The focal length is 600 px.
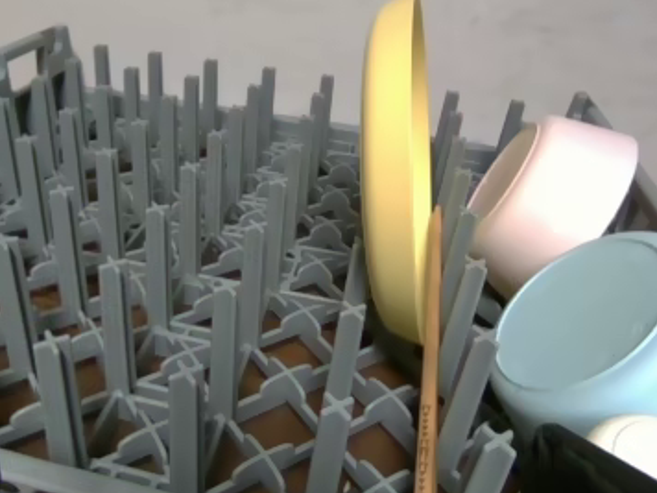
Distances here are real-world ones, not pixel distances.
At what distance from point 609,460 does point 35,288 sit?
351 mm

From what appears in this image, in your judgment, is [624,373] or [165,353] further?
[165,353]

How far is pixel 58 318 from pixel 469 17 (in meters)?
0.430

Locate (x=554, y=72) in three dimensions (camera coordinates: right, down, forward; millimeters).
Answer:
(202, -157, 564)

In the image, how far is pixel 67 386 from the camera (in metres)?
0.218

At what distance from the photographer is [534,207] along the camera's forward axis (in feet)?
1.078

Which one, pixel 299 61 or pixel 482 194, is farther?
pixel 299 61

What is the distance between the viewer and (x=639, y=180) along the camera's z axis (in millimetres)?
380

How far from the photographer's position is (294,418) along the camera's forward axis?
303mm

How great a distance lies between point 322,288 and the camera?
395 millimetres

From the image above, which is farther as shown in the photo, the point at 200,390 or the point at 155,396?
the point at 155,396

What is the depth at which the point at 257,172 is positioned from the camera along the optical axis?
0.520 m

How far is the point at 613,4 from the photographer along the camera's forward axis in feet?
1.748

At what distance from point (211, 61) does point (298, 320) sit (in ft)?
0.932

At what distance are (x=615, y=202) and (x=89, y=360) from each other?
0.288 metres

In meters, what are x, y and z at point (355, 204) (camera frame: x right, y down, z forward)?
(0.020, -0.034, 0.484)

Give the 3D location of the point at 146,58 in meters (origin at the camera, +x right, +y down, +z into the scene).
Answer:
(-0.186, -0.192, 0.593)

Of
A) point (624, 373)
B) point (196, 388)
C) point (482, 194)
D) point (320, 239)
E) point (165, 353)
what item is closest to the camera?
point (196, 388)

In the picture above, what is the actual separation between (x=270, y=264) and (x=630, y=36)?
39.0 cm

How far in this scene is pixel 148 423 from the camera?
0.906 ft

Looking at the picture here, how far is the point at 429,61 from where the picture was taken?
0.569 meters

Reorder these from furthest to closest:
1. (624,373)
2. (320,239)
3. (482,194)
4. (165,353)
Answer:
(320,239)
(482,194)
(165,353)
(624,373)

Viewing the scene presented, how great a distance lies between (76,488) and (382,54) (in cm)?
19.6
